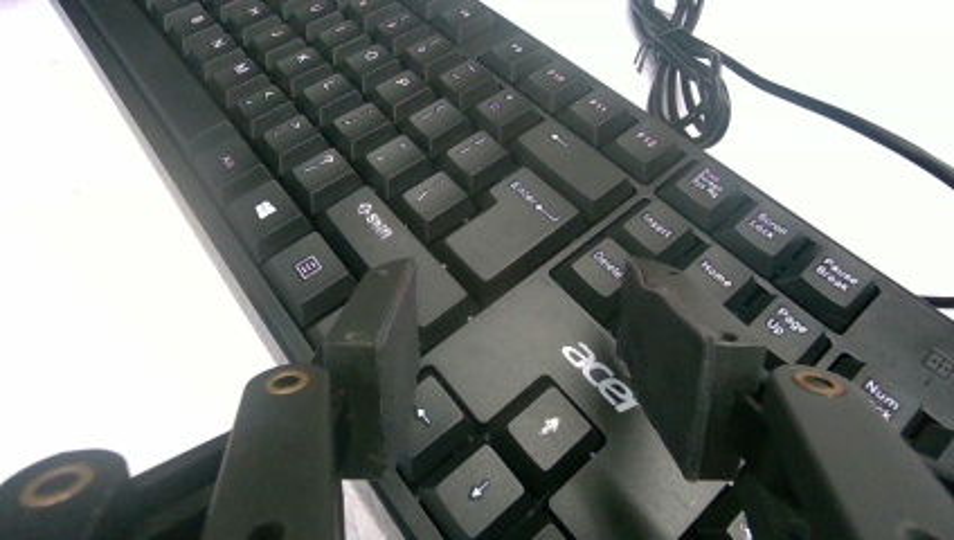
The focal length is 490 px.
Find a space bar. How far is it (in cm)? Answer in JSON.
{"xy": [187, 111], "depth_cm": 15.6}
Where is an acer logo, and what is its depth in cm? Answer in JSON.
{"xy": [597, 374], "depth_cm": 11.2}
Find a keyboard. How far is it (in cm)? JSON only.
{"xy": [376, 131], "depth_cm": 14.7}
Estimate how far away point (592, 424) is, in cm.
10.6
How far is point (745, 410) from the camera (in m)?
0.068
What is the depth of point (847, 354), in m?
0.112
